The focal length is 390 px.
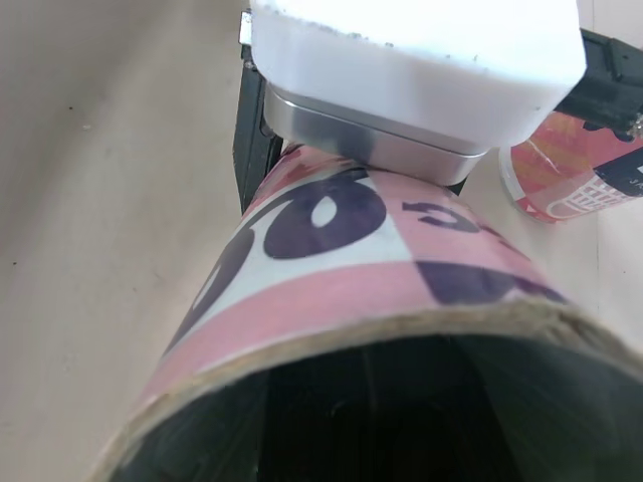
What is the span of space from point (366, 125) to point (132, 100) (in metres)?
0.15

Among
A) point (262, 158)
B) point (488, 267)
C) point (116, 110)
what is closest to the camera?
point (488, 267)

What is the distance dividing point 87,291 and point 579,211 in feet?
0.76

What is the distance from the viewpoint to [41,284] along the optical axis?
0.15 meters

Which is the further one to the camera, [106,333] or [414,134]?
[106,333]

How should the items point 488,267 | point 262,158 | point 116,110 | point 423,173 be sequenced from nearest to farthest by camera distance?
point 488,267
point 423,173
point 262,158
point 116,110

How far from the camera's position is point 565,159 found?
19.7cm

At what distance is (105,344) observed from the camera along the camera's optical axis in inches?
5.86

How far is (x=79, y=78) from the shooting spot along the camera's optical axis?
0.17m

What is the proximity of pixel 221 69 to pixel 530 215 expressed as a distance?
0.18 metres

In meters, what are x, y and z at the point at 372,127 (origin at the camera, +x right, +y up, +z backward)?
(0.008, 0.019, -0.063)

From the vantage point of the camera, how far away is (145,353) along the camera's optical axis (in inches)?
5.99

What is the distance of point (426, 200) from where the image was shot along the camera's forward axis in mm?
62

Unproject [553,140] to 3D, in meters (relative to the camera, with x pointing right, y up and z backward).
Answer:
(0.120, 0.054, -0.202)

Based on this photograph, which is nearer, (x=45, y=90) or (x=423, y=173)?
(x=423, y=173)

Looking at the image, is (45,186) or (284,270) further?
(45,186)

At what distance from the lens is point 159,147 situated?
0.17 m

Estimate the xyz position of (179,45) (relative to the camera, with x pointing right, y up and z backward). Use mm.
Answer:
(-68, 95, -187)

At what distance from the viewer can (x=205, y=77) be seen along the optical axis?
7.39 inches

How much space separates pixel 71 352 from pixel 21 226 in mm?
52

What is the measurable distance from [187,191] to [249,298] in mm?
137

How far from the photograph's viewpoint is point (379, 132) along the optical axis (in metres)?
0.06

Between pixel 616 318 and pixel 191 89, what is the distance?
10.71 inches
